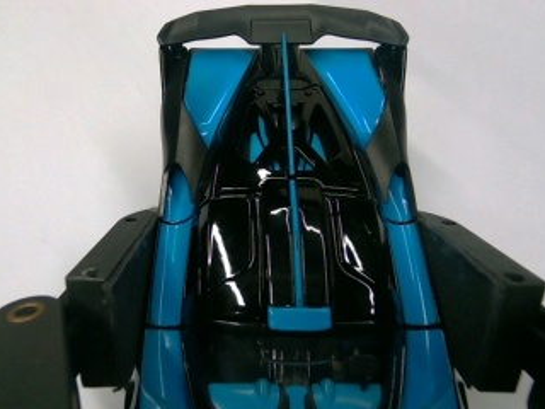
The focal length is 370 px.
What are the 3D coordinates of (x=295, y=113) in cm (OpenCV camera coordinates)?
(0.5, -2.1, 8.7)

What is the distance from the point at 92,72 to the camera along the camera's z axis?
158mm

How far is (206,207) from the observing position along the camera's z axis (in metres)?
0.082

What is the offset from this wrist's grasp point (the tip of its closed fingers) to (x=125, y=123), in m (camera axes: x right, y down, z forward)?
(-0.060, -0.039, 0.033)

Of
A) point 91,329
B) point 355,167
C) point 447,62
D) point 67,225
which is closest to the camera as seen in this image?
point 91,329

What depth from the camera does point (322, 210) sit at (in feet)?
0.262

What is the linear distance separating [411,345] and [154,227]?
2.27 inches

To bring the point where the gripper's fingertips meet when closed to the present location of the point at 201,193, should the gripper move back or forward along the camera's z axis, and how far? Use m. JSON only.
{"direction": "back", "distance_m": 0.030}

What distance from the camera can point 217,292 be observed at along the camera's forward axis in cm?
7.6

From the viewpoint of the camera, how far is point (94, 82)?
15.5 cm

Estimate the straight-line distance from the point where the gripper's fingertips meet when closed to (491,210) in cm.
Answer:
7.9

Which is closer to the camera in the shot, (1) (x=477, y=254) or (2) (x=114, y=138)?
(1) (x=477, y=254)

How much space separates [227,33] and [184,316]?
6.6cm

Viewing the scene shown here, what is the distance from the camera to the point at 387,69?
0.089m

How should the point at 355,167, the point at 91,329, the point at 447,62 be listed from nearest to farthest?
the point at 91,329 → the point at 355,167 → the point at 447,62

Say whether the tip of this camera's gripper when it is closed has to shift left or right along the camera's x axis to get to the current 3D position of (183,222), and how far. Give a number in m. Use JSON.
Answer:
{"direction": "left", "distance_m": 0.020}

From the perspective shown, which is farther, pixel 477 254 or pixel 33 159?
pixel 33 159

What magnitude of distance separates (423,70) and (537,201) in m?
0.069

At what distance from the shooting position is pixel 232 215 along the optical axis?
81 mm

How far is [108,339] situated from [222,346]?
2.2cm

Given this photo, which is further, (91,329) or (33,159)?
(33,159)

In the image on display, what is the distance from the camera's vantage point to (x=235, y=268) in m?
0.077

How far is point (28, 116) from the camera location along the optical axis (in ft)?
0.476

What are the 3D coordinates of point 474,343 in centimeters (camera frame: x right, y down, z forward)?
(3.5, 2.4, 6.7)

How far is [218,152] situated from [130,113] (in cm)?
8.2

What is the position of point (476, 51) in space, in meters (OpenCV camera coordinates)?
(0.091, -0.068, 0.171)

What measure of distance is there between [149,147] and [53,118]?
0.145 ft
